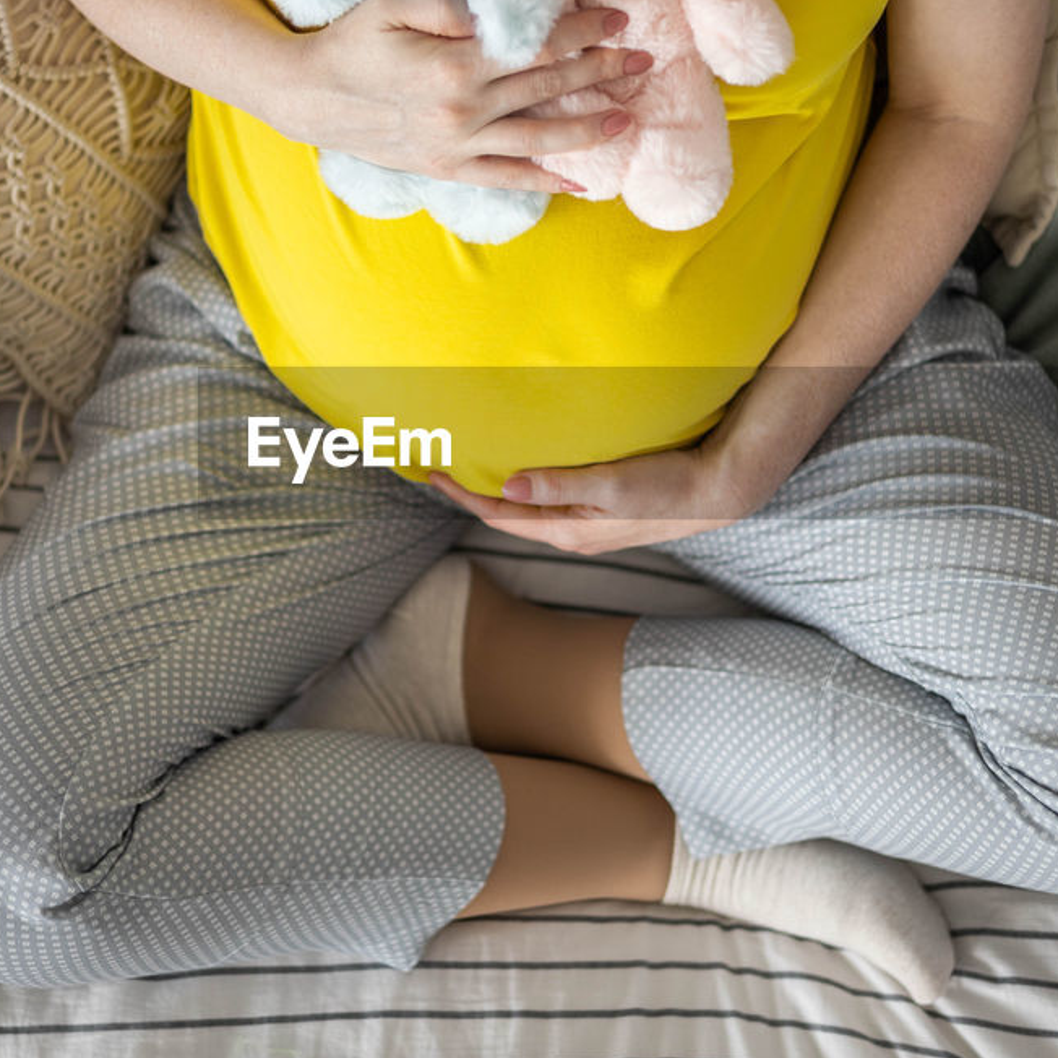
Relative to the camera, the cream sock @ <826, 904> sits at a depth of 111.9 centimetres.
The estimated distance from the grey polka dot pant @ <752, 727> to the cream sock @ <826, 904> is 12.5 centimetres.
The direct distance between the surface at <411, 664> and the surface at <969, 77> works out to 51.0 centimetres.
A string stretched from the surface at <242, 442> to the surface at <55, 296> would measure 17.0 centimetres.
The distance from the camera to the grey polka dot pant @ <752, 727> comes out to 109.8 centimetres.
